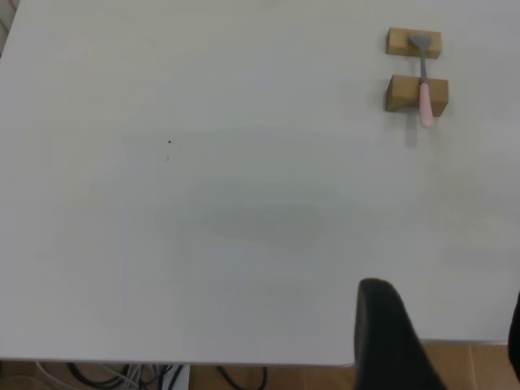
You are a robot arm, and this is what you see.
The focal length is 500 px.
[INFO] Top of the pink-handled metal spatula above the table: 45 millimetres
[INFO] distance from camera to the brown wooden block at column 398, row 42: 611 millimetres
